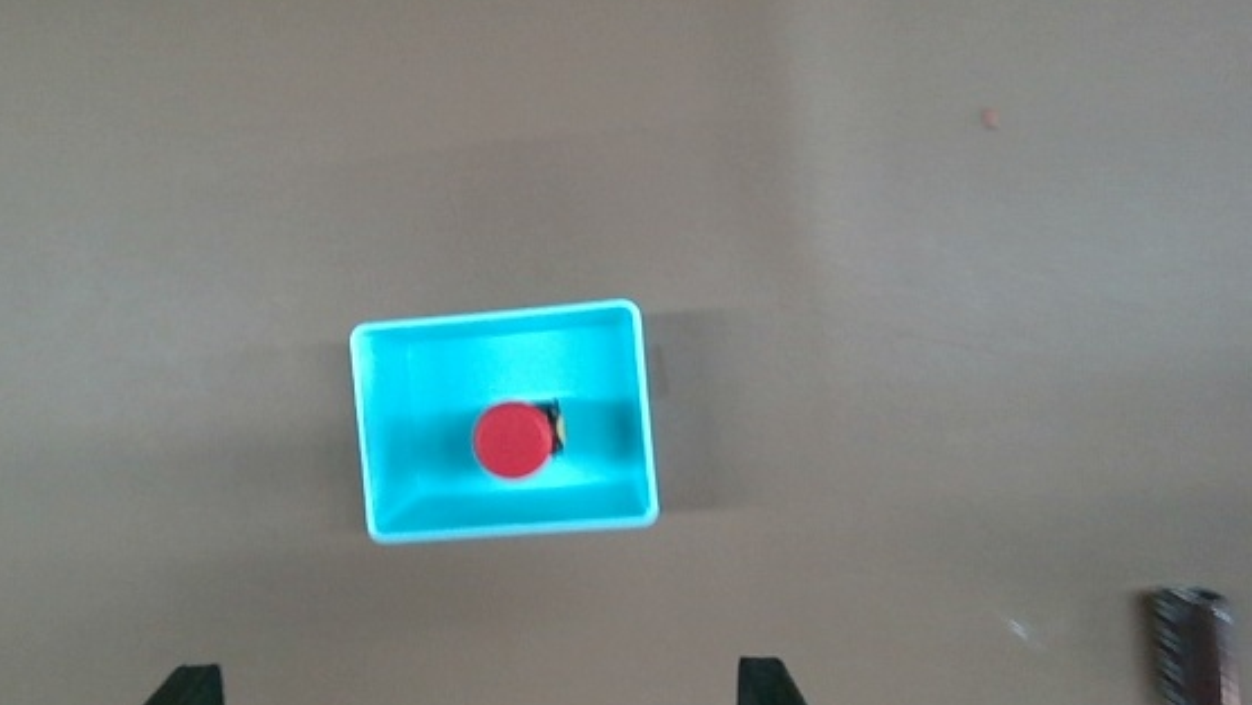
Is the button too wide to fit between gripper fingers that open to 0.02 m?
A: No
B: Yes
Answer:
B
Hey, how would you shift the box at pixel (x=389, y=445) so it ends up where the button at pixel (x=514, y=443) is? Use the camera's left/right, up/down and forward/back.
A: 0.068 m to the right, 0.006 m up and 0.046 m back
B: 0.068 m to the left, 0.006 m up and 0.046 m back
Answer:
A
